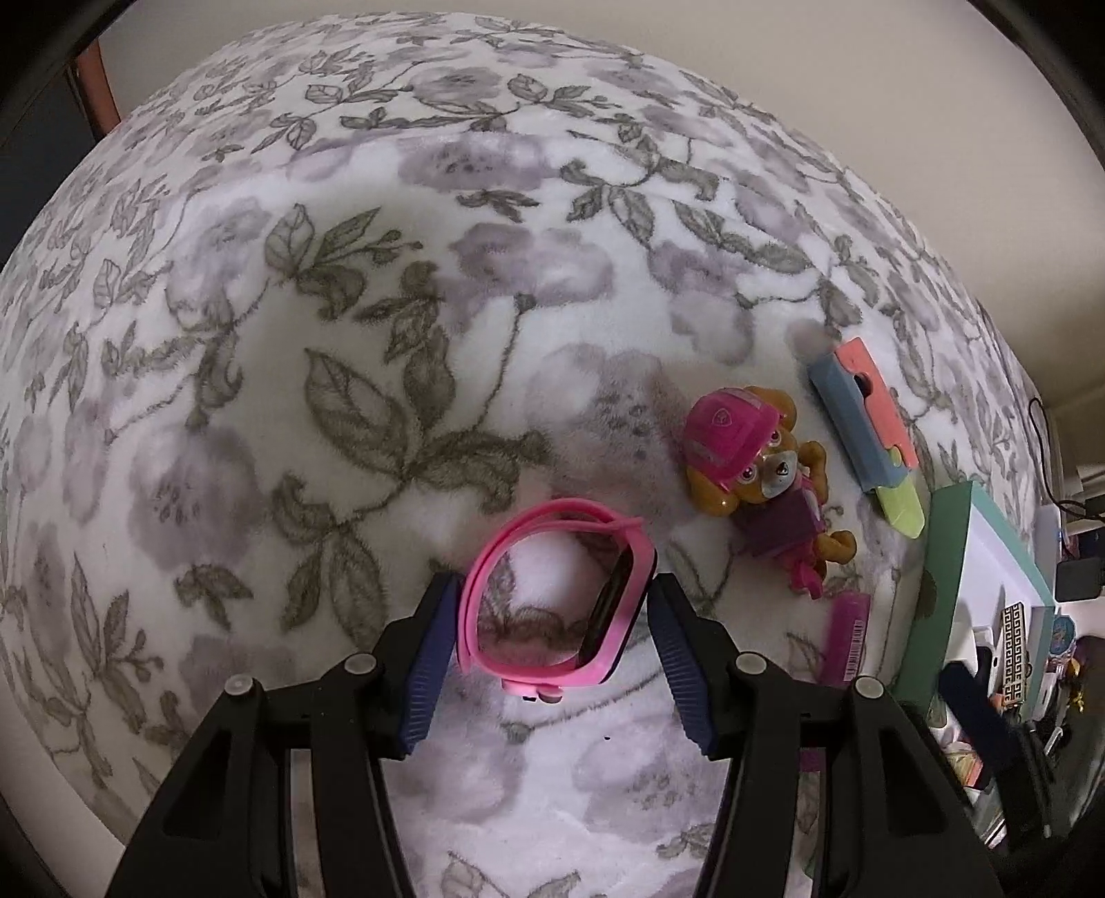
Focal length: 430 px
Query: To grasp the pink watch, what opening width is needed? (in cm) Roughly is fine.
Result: 5
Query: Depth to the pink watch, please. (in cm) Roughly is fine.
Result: 11
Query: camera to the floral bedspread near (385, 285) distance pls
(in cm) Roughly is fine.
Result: 14
